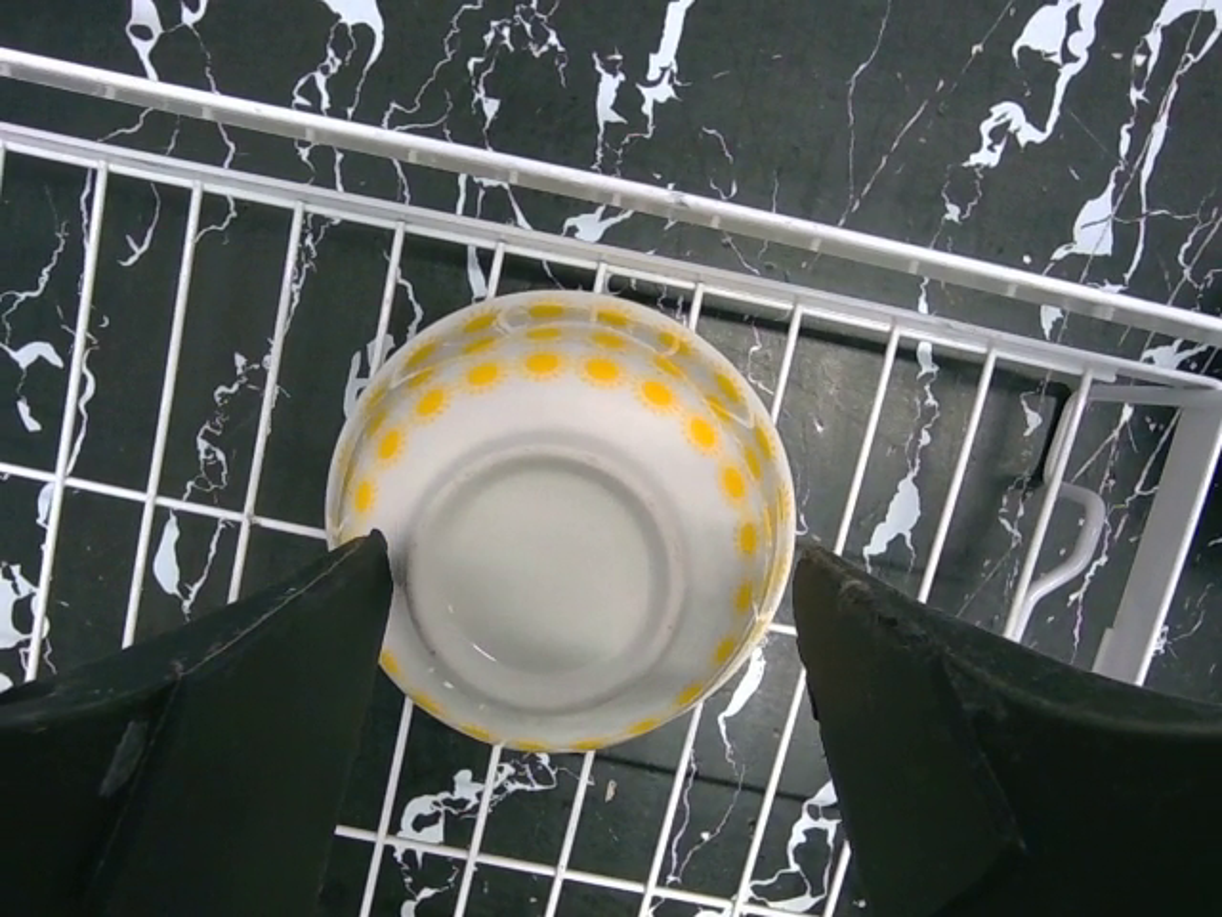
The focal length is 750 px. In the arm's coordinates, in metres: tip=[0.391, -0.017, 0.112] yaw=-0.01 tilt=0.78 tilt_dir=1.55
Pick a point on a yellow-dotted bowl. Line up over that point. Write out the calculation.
Yellow-dotted bowl: at (554, 516)
Where the gripper would land: (588, 558)
Error right in the picture ≈ -0.006 m
Error up in the picture ≈ 0.009 m
Picture right, in the arm's axes = (cos(yaw), sin(yaw)) = (cos(-0.01), sin(-0.01)) = (1.000, -0.010)
Picture up, in the arm's axes = (-sin(yaw), cos(yaw)) = (0.010, 1.000)
Move = error right × picture right + error up × picture up = -0.006 × (1.000, -0.010) + 0.009 × (0.010, 1.000) = (-0.006, 0.009) m
New position = tip + move = (0.391, -0.017) + (-0.006, 0.009) = (0.385, -0.008) m
Distance to move = √((-0.006)² + 0.009²) = 0.011 m
Lined up before moving (within 0.02 m)? 0.011 < 0.02, so yes
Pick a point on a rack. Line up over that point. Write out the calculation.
Rack: at (573, 182)
Where the gripper would land: (588, 558)
Error right in the picture ≈ -0.003 m
Error up in the picture ≈ 0.069 m
Picture right, in the arm's axes = (cos(yaw), sin(yaw)) = (cos(-0.01), sin(-0.01)) = (1.000, -0.010)
Picture up, in the arm's axes = (-sin(yaw), cos(yaw)) = (0.010, 1.000)
Move = error right × picture right + error up × picture up = -0.003 × (1.000, -0.010) + 0.069 × (0.010, 1.000) = (-0.002, 0.069) m
New position = tip + move = (0.391, -0.017) + (-0.002, 0.069) = (0.389, 0.052) m
Distance to move = √((-0.002)² + 0.069²) = 0.069 m
Lined up before moving (within 0.02 m)? 0.069 ≥ 0.02, so no
